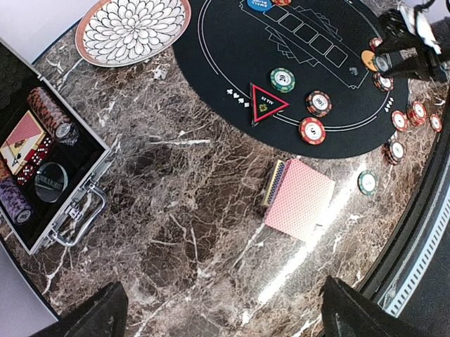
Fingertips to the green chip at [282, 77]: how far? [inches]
13.2 in
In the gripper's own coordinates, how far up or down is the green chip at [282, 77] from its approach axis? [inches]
3.0 in up
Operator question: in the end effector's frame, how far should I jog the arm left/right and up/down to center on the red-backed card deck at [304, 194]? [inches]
4.1 in right; 2.4 in down
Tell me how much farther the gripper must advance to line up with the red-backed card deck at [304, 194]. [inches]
7.5 in
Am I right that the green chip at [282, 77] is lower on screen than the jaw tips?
no
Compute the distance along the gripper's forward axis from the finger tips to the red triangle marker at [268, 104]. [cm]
28.3 cm
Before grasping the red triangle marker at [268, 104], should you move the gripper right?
yes
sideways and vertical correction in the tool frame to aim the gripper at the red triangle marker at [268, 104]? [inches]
2.7 in right; 1.4 in up
